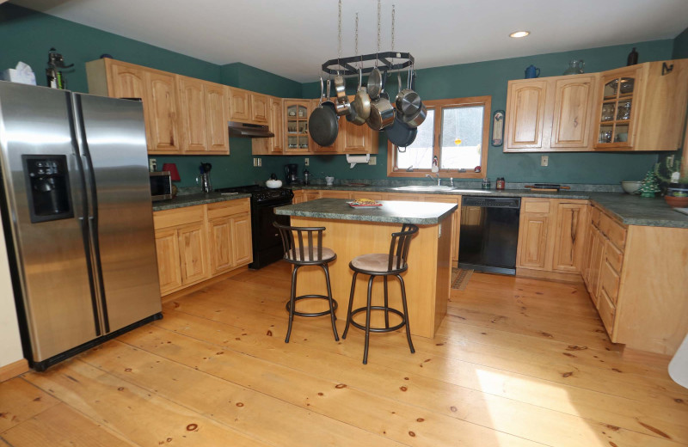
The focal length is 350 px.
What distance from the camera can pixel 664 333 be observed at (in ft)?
7.41

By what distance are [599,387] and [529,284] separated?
1837 millimetres

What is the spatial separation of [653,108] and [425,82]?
8.22ft

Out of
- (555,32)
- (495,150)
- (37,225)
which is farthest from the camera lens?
(495,150)

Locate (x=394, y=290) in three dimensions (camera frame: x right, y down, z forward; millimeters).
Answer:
(390, 517, 2736)

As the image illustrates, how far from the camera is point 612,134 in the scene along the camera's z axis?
364 cm

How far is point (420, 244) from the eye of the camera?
2.60 metres

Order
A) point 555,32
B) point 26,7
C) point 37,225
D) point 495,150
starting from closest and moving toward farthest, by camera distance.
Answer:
point 37,225
point 26,7
point 555,32
point 495,150

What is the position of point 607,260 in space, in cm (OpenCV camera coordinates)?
(201, 29, 270)

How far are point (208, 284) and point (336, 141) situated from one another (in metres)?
2.67

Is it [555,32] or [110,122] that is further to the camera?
[555,32]

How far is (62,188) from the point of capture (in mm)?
2305

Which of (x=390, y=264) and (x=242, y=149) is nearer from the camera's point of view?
(x=390, y=264)

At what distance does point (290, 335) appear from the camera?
2689 mm

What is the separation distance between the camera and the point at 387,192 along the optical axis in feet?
15.1

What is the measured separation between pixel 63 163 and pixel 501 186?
4.40 m

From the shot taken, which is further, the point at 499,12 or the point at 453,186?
the point at 453,186

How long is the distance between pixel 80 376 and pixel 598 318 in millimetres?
3910

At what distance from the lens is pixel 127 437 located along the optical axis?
1.72 metres

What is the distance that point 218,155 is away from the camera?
166 inches

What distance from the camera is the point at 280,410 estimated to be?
190 centimetres

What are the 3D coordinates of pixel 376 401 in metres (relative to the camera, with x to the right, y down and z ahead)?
(0.18, 0.99, 1.96)

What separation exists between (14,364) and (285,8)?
3.17 metres
